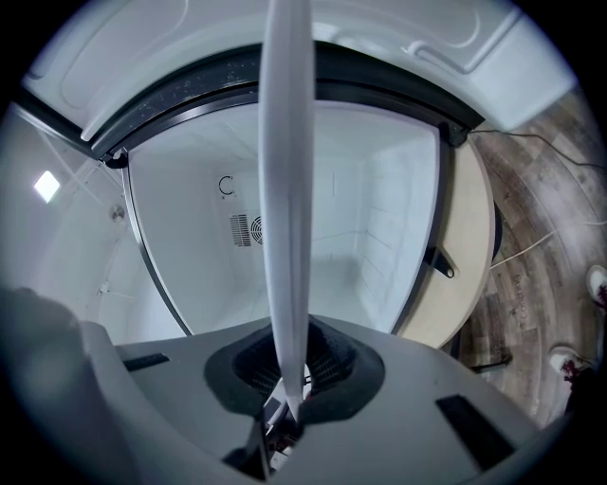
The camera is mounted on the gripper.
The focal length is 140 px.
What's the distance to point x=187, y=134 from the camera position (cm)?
11.5 cm
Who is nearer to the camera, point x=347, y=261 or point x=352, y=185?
point x=352, y=185
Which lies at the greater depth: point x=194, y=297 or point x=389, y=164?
point x=194, y=297
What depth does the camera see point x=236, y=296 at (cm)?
39.1 cm
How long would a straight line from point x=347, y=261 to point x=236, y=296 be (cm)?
34.7 cm
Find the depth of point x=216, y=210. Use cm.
33.7 cm
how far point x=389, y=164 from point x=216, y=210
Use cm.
40.3 cm
